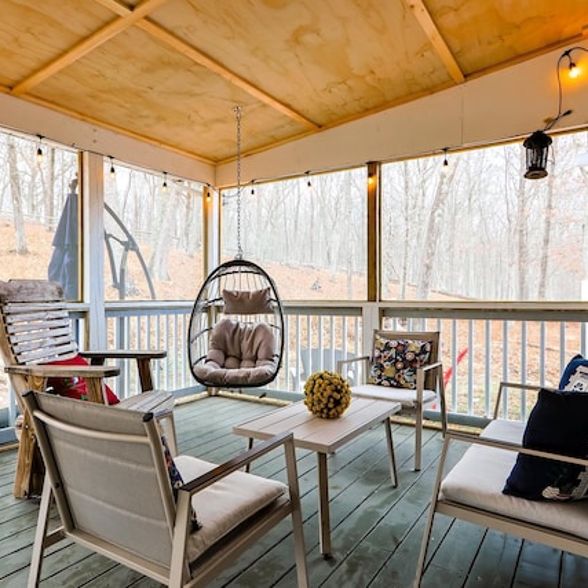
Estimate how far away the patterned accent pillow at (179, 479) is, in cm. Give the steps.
Edge pixels: (160, 437), (197, 531)
Real span ~ 29.2 cm
Span in pixels = sqrt((197 - 160)**2 + (531 - 437)**2) = 101 px
Focal length ~ 440 px
Depth = focal length * real span / span in pixels = 440 * 29.2 / 101 = 127.2 cm
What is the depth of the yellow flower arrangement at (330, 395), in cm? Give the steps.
Edge pixels: (327, 370), (327, 419)
Real span ~ 27.8 cm
Span in pixels = 419 - 370 = 49 px
Depth = focal length * real span / span in pixels = 440 * 27.8 / 49 = 249.6 cm
